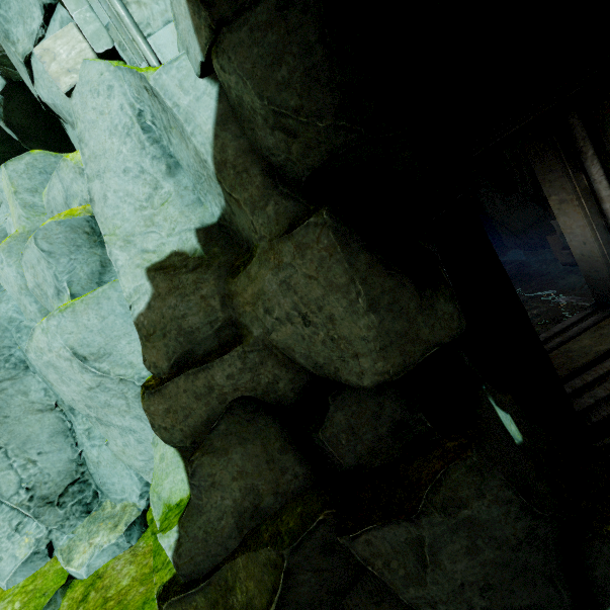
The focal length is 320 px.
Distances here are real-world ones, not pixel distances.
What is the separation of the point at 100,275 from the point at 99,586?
14.4ft

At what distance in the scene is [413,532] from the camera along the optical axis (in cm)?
245

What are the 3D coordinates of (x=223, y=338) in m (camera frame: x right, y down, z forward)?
(-0.81, 0.33, 3.18)

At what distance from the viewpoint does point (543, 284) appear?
736 centimetres

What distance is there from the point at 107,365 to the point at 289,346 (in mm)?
2716

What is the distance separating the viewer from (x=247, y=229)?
9.61 feet

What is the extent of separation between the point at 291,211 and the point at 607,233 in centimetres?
522

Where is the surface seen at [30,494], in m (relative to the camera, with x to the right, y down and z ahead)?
(-4.42, 3.05, 5.14)

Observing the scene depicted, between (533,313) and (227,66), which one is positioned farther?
(533,313)

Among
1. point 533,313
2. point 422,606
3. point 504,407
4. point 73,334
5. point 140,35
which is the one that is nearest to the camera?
point 422,606

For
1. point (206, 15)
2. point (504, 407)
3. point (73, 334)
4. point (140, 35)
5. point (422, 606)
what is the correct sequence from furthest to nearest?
point (73, 334)
point (504, 407)
point (140, 35)
point (422, 606)
point (206, 15)

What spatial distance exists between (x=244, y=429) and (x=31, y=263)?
427 cm

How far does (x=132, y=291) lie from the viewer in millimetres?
3236

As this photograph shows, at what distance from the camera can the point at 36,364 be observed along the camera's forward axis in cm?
450

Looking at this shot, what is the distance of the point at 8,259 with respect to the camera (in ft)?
17.9

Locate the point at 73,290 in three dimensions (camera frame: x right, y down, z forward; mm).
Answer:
(-3268, -193, 4553)

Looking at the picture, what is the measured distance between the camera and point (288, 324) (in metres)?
2.87

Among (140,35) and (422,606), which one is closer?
(422,606)

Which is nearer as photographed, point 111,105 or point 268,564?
point 268,564

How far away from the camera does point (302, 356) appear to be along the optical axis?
2.96m

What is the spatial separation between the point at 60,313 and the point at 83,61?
280 cm

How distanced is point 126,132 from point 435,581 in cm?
471

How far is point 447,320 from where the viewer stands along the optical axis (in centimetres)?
277
